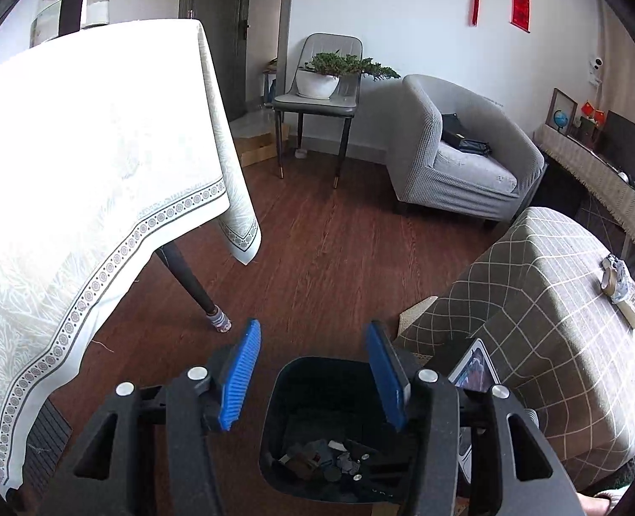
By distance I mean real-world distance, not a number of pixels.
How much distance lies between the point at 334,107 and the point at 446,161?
1.815ft

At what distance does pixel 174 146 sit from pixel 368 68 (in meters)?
1.247

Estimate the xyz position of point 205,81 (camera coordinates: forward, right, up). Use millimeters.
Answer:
(260, -145, 231)

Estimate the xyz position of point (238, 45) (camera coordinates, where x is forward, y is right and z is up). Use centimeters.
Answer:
(176.6, -73.3, 202.6)

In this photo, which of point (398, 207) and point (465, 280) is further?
point (398, 207)

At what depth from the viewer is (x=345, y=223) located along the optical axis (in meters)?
1.101

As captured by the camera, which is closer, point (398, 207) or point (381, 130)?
point (398, 207)

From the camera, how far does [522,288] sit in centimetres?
22.8

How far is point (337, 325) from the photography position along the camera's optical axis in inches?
29.25

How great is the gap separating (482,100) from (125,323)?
6.472ft

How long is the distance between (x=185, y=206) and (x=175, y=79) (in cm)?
16.5

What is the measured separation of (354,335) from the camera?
2.373 ft

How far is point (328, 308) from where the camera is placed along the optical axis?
2.569 feet

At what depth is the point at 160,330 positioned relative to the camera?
65.3 centimetres

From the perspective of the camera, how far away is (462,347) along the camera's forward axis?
0.159m

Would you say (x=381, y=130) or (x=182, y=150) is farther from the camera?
(x=381, y=130)

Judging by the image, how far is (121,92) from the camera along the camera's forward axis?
0.157 meters

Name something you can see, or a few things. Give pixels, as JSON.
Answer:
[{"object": "tape roll", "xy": [610, 279]}, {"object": "white patterned tablecloth", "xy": [81, 168]}, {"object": "grey-and-white checked cloth", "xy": [559, 317]}]
